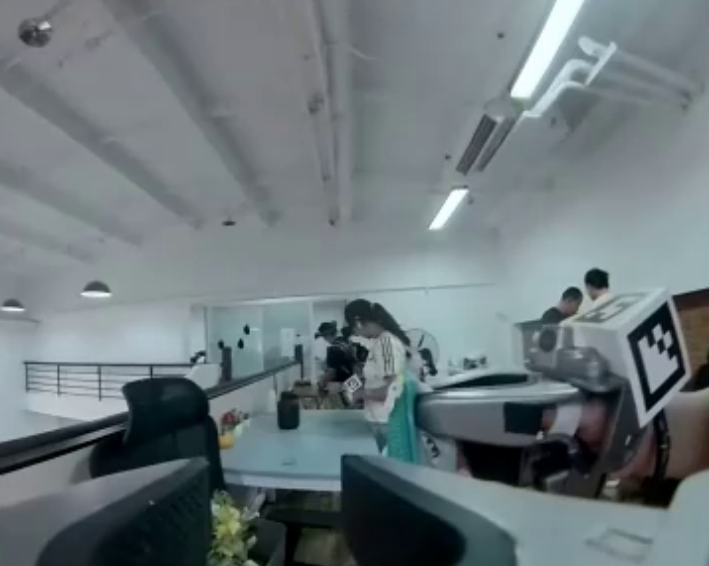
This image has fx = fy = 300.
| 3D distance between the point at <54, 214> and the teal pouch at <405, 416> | 5.98 metres |
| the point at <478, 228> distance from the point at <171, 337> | 6.16 metres |
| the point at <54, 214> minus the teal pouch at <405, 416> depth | 3.20 metres |
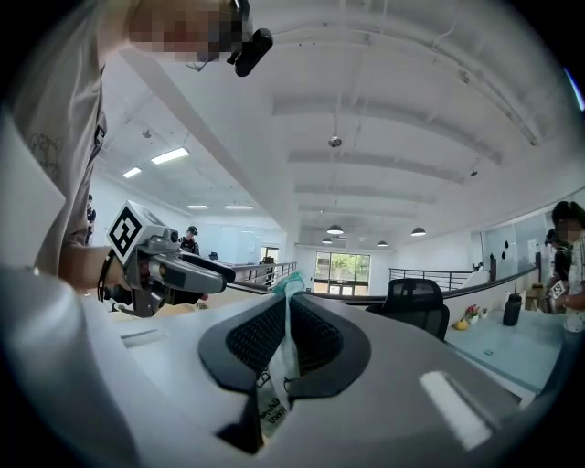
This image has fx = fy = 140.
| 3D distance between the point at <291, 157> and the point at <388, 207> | 4.43 metres |
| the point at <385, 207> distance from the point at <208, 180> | 7.03 metres |
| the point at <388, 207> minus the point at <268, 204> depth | 2.28 metres |
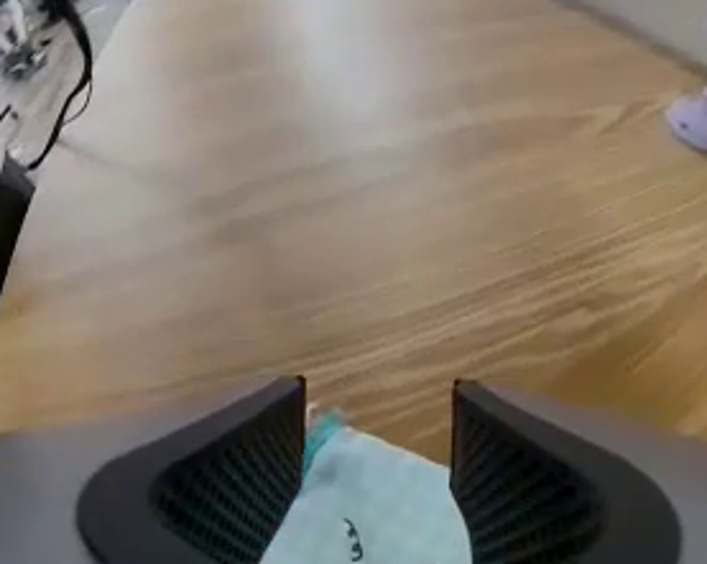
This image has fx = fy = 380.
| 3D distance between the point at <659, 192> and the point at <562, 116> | 0.12 metres |
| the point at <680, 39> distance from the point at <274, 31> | 0.61 metres |
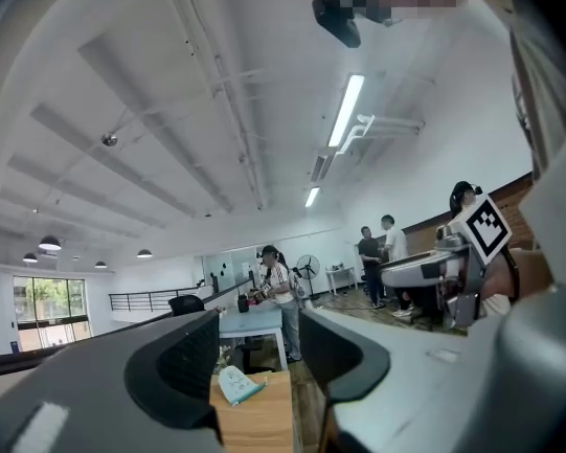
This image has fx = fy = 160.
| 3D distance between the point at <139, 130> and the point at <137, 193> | 2.23 metres |
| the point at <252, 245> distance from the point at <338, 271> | 3.05 metres |
